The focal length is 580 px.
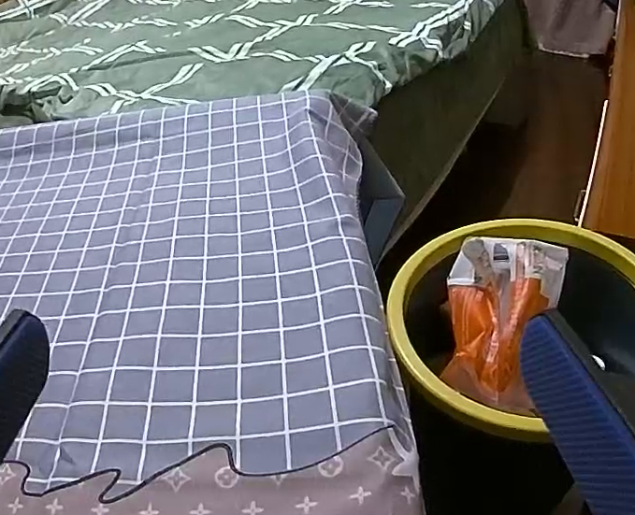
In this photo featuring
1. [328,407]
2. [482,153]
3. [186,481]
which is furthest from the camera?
[482,153]

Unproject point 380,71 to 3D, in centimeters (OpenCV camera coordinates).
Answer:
(13.4, -38.6, 115.4)

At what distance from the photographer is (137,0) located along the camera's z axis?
2.013 metres

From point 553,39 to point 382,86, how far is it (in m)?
2.065

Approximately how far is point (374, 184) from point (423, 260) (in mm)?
227

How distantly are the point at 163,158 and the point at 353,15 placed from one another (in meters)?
1.160

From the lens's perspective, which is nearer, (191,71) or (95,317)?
(95,317)

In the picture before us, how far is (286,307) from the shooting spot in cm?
38.6

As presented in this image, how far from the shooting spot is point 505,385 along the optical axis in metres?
0.384

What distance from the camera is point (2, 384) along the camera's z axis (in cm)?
9.2

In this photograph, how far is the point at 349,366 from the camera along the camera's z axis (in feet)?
1.106

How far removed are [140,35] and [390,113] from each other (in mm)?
884

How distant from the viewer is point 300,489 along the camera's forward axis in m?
0.275

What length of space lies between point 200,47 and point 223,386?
49.47 inches

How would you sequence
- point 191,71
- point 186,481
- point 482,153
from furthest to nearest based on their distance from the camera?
point 482,153 > point 191,71 > point 186,481

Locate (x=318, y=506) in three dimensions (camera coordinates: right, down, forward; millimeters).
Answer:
(2, 124, 267)

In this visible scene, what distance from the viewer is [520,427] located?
1.117 feet

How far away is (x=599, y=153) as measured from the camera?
84.6 centimetres

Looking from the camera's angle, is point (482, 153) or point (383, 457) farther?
point (482, 153)

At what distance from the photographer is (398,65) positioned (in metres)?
1.197

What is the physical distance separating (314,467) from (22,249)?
1.087 feet

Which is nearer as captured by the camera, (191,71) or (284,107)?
(284,107)

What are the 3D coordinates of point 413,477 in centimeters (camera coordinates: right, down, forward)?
(5.0, 11.5, 28.0)
